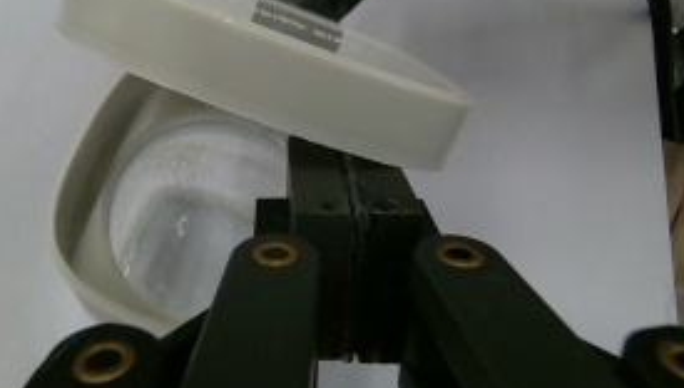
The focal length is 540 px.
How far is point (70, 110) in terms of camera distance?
0.226 m

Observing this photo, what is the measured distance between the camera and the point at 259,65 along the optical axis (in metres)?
0.085

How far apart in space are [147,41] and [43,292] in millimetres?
155

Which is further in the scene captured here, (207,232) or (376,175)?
(207,232)

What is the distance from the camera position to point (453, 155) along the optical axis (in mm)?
275

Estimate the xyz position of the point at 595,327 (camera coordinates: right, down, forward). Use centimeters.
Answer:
(11.5, 6.0, 26.6)

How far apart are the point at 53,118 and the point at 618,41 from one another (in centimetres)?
31.6

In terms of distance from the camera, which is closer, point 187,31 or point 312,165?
point 187,31

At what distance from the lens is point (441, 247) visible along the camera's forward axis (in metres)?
0.081

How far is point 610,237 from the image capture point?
0.285 m

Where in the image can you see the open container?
(160,200)

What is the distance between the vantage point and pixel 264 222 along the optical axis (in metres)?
0.097

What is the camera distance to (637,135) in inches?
12.39

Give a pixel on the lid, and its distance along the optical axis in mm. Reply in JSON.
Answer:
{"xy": [249, 50], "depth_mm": 84}

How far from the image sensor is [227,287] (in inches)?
2.74

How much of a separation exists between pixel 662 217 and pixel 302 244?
0.278 metres

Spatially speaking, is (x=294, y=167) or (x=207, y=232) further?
(x=207, y=232)

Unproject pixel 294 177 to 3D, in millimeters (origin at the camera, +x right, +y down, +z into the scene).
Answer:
(-9, -3, 96)

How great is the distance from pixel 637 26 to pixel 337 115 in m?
0.323
